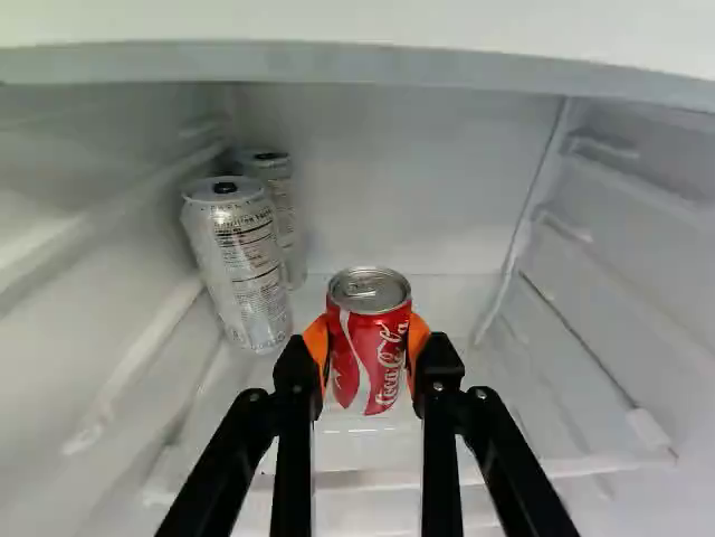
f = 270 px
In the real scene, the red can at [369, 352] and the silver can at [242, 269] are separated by 0.11 m, point to point.
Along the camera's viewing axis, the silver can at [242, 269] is 0.20 m out.
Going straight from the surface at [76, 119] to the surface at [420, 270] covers 0.37 m.
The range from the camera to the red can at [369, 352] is 0.17 m.
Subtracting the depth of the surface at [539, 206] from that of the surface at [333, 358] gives -0.17 m.
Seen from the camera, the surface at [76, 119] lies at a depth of 0.12 m.
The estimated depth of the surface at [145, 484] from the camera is 0.18 m.
